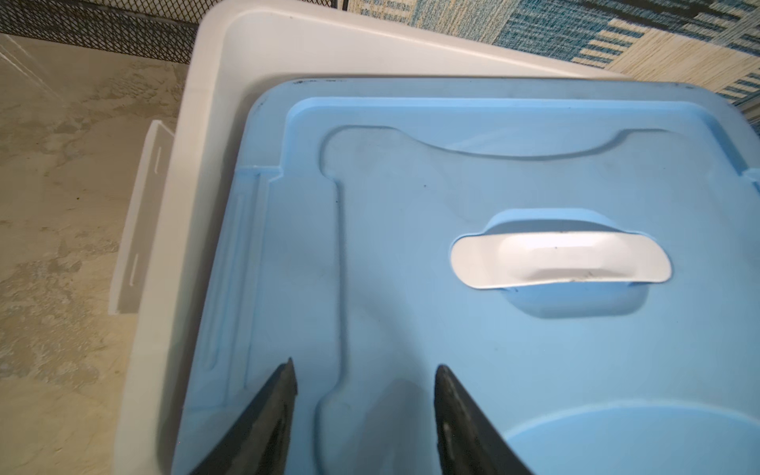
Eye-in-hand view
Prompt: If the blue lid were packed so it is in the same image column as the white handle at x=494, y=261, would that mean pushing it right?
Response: No.

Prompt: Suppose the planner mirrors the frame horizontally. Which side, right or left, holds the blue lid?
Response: Left.

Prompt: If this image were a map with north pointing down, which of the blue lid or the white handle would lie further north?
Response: The blue lid.

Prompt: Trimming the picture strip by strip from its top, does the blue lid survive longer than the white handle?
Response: Yes.

